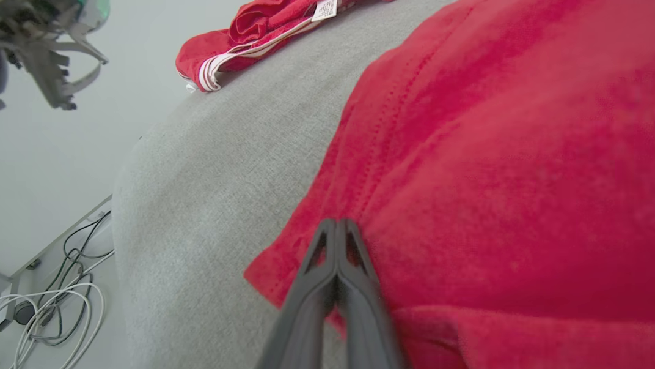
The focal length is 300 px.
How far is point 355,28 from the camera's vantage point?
10.53 inches

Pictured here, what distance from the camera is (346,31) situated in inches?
10.55

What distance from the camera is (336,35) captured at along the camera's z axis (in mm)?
273

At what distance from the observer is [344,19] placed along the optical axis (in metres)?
0.294

